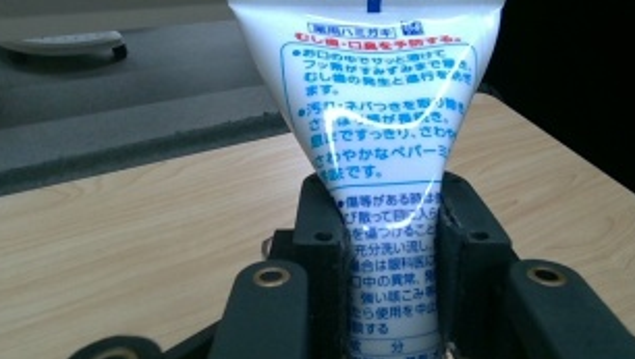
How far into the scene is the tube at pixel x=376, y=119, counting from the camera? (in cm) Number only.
9.2
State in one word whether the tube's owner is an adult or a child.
Unknown
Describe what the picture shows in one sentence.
A black gripper holds a white tube with blue and red Japanese text above a light wood-grain surface, with a grey area and a dark background behind it.
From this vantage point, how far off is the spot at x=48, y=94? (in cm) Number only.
157.1
